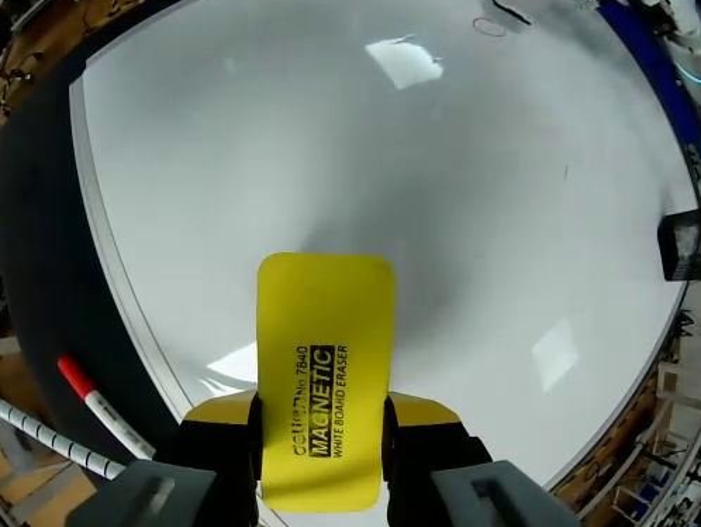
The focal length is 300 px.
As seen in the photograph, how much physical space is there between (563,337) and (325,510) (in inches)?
8.18

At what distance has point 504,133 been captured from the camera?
0.19 meters

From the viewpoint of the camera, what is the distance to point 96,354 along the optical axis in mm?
145

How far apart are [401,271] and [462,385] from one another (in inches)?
3.39

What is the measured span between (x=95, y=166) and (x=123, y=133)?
1.30 inches

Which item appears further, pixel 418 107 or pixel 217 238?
pixel 418 107

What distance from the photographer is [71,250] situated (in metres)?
0.14

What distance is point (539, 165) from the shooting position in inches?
7.55

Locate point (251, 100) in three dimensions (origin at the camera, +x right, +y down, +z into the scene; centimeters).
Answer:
(-6.3, -10.8, 16.6)

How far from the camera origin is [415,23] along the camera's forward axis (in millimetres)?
188

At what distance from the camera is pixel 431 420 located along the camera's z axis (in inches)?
3.17

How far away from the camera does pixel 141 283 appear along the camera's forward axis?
150 millimetres

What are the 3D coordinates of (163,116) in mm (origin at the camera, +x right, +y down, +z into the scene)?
(-126, -104, 157)

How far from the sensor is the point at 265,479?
0.09 metres

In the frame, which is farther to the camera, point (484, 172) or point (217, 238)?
point (484, 172)

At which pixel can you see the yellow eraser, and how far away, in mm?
(327, 333), 96 mm

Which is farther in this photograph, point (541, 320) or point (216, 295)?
point (541, 320)

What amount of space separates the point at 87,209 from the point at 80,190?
2.0cm
